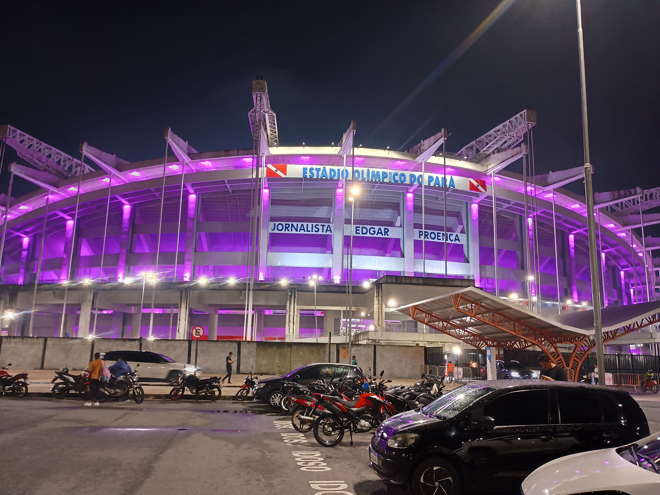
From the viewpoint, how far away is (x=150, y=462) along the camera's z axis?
24.4ft

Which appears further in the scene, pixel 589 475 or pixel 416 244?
pixel 416 244

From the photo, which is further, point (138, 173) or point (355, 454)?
point (138, 173)

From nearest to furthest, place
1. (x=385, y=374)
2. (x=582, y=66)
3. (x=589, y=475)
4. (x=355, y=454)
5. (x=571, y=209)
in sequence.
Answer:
(x=589, y=475), (x=355, y=454), (x=582, y=66), (x=385, y=374), (x=571, y=209)

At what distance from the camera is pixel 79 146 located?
156 ft

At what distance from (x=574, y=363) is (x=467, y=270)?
103 ft

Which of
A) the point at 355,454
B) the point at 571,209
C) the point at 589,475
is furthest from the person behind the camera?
the point at 571,209

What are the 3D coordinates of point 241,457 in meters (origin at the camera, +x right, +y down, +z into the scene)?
(-1.47, 3.49, 7.95)

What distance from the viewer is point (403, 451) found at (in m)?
5.96

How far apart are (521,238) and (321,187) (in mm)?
26767

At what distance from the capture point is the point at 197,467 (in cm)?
720

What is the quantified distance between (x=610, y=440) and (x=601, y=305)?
214 ft

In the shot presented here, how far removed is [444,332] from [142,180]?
41365mm

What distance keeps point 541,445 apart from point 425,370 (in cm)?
2160

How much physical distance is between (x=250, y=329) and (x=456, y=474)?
108ft

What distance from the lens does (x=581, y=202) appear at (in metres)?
61.1

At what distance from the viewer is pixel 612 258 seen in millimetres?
78625

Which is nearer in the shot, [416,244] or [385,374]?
[385,374]

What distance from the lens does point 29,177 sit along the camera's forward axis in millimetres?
54094

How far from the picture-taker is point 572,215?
203 ft

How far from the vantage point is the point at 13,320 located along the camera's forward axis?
5431 centimetres

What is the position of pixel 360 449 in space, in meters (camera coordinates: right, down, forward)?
(0.58, 3.85, 9.16)

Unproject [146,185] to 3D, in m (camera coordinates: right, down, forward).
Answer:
(-21.06, -7.13, 55.09)
